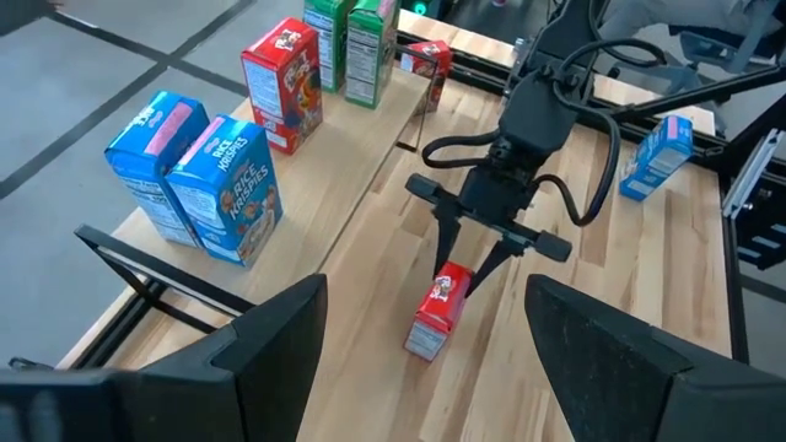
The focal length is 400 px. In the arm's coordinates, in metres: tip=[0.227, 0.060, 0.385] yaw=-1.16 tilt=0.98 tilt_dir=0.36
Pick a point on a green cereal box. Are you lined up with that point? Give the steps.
Green cereal box: pixel (366, 47)
Spot straight below the gripper: below the picture
Gap right in the picture ≈ -0.033 m
Gap up in the picture ≈ 0.373 m
Picture right, in the arm's axes = (cos(yaw), sin(yaw)) = (cos(-1.16), sin(-1.16)) = (0.399, -0.917)
Picture up, in the arm's axes = (-sin(yaw), cos(yaw)) = (0.917, 0.399)
Move = gap right · picture right + gap up · picture up = -0.033 · (0.399, -0.917) + 0.373 · (0.917, 0.399) = (0.329, 0.179) m
Goal = tip + move = (0.227, 0.060) + (0.329, 0.179) = (0.556, 0.239) m
Length of the move = √(0.329² + 0.179²) = 0.375 m
Lined up (within 0.02 m)? 0.375 ≥ 0.02, so no
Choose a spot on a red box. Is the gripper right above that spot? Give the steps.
Red box: pixel (283, 57)
Spot straight below the gripper: below the picture
Gap right in the picture ≈ -0.107 m
Gap up in the picture ≈ 0.291 m
Picture right, in the arm's axes = (cos(yaw), sin(yaw)) = (cos(-1.16), sin(-1.16)) = (0.399, -0.917)
Picture up, in the arm's axes = (-sin(yaw), cos(yaw)) = (0.917, 0.399)
Move = gap right · picture right + gap up · picture up = -0.107 · (0.399, -0.917) + 0.291 · (0.917, 0.399) = (0.224, 0.214) m
Goal = tip + move = (0.227, 0.060) + (0.224, 0.214) = (0.451, 0.274) m
Length of the move = √(0.224² + 0.214²) = 0.310 m
Lined up (within 0.02 m)? 0.310 ≥ 0.02, so no
